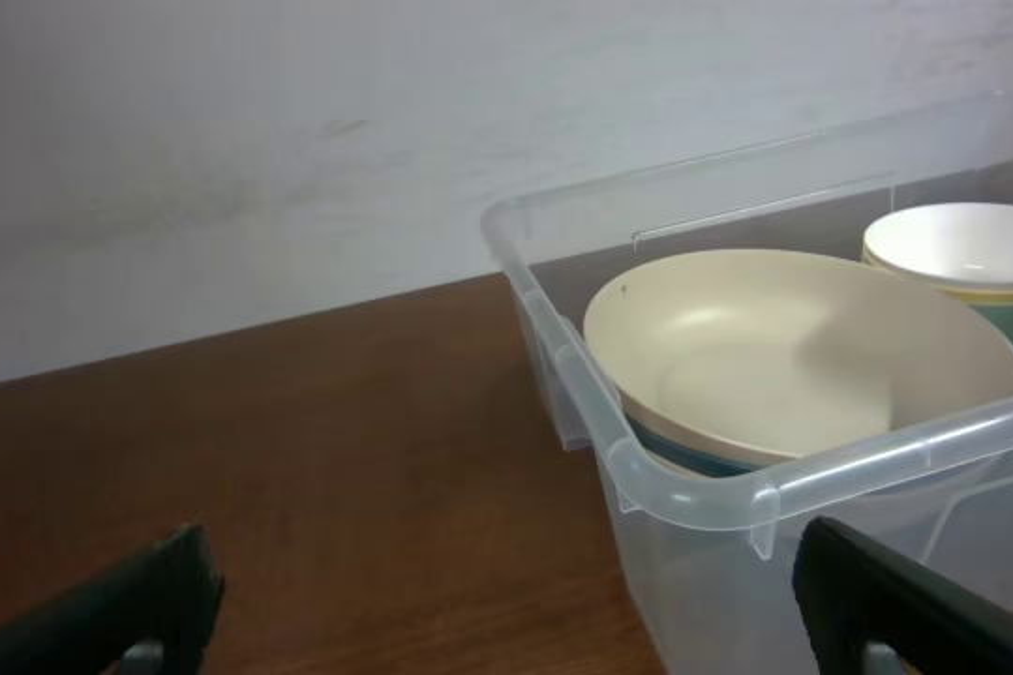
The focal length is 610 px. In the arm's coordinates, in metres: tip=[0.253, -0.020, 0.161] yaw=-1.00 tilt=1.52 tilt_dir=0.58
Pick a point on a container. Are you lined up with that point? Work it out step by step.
Container: at (1004, 531)
Where the gripper would land if lowered vertically: below the picture
Offset right in the picture: about 0.150 m
Offset up in the picture: about 0.077 m
Picture right, in the arm's axes = (cos(yaw), sin(yaw)) = (cos(-1.00), sin(-1.00)) = (0.540, -0.841)
Picture up, in the arm's axes = (-sin(yaw), cos(yaw)) = (0.841, 0.540)
Move = offset right * picture right + offset up * picture up = 0.150 * (0.540, -0.841) + 0.077 * (0.841, 0.540) = (0.146, -0.085) m
Target = tip + move = (0.253, -0.020) + (0.146, -0.085) = (0.399, -0.105) m
Distance to move = sqrt(0.146^2 + (-0.085)^2) = 0.169 m
Lined up (within 0.02 m)? 0.169 >= 0.02, so no
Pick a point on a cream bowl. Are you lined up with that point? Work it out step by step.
Cream bowl: at (779, 353)
Where the gripper would land if lowered vertically: below the picture
Offset right in the picture: about 0.144 m
Offset up in the picture: about 0.258 m
Picture right, in the arm's axes = (cos(yaw), sin(yaw)) = (cos(-1.00), sin(-1.00)) = (0.540, -0.841)
Picture up, in the arm's axes = (-sin(yaw), cos(yaw)) = (0.841, 0.540)
Move = offset right * picture right + offset up * picture up = 0.144 * (0.540, -0.841) + 0.258 * (0.841, 0.540) = (0.295, 0.018) m
Target = tip + move = (0.253, -0.020) + (0.295, 0.018) = (0.548, -0.002) m
Distance to move = sqrt(0.295^2 + 0.018^2) = 0.296 m
Lined up (within 0.02 m)? 0.296 >= 0.02, so no
